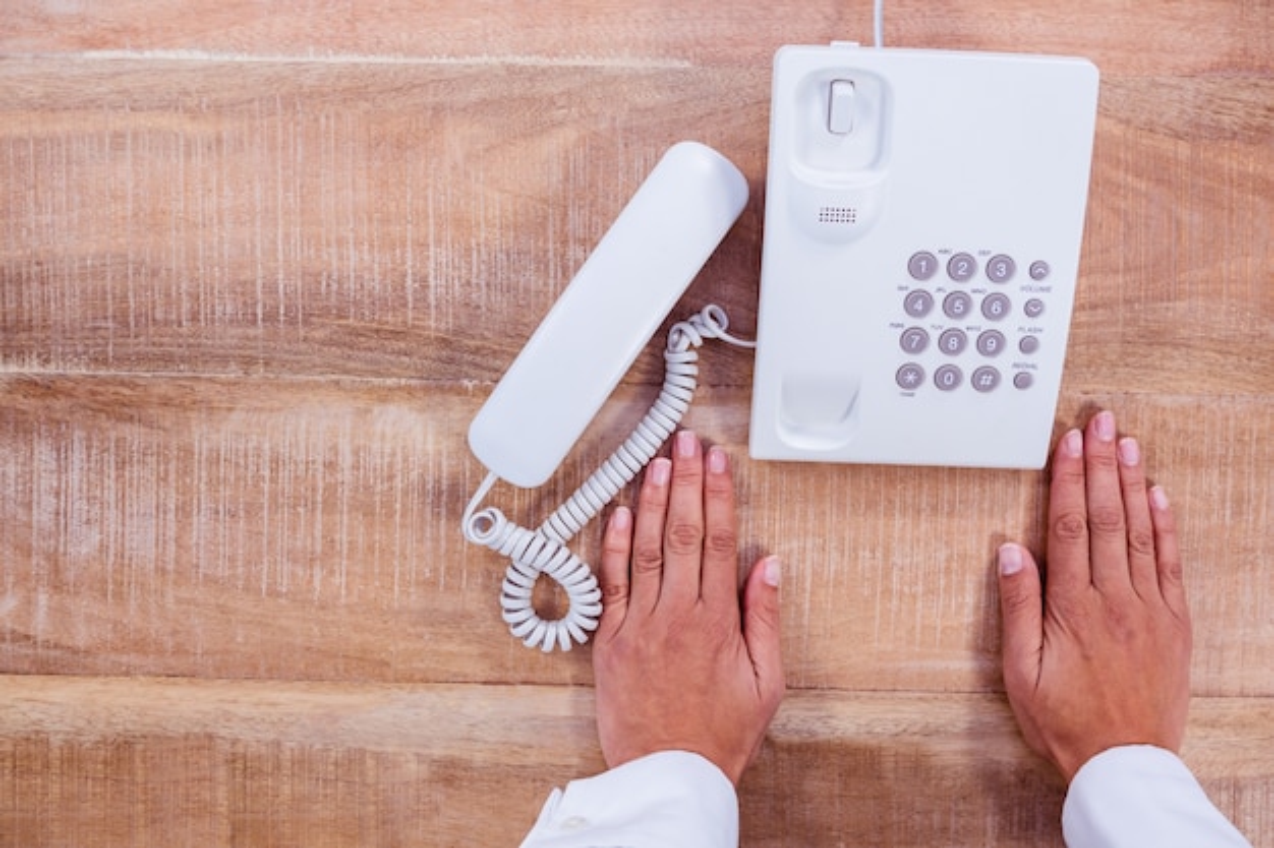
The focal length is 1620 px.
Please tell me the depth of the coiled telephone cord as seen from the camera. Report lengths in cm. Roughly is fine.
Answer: 80 cm
